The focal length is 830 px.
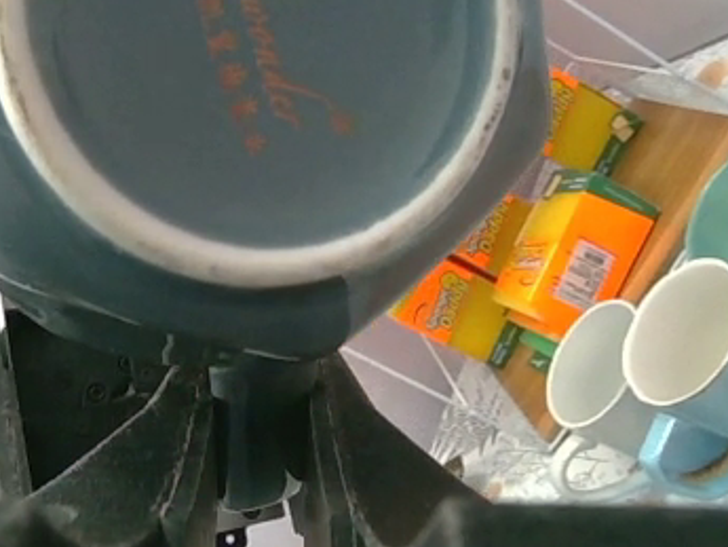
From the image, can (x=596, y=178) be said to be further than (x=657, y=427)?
Yes

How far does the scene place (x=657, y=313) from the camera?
478mm

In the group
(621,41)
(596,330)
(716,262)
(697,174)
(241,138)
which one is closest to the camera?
(241,138)

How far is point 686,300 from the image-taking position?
47.2 cm

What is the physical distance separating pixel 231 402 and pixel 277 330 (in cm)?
3.4

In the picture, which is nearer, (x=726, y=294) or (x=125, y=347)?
(x=125, y=347)

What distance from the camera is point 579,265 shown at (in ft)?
2.20

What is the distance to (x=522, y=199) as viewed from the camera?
2.508 feet

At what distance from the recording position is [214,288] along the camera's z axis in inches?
2.83

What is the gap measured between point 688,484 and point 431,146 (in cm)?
52.6

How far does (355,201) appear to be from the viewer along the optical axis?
73 mm

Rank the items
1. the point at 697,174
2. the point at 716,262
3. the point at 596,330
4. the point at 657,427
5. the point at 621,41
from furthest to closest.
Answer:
the point at 621,41, the point at 697,174, the point at 596,330, the point at 657,427, the point at 716,262

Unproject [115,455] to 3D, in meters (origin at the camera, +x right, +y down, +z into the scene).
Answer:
(-0.028, 0.020, 0.090)

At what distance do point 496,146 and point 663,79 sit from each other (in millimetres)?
768

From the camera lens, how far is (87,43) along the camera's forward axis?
2.57 inches

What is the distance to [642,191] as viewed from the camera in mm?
724

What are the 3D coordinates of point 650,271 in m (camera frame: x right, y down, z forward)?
(0.220, -0.002, 0.666)

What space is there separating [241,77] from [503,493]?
70.5 cm

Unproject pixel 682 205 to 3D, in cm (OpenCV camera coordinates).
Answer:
(24.5, -5.3, 66.8)

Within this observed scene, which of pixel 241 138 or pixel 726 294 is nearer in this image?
pixel 241 138

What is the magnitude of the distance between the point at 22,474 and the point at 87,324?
127mm

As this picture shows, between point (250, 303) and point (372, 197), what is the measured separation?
0.57 inches

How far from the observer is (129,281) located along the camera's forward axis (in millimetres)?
70
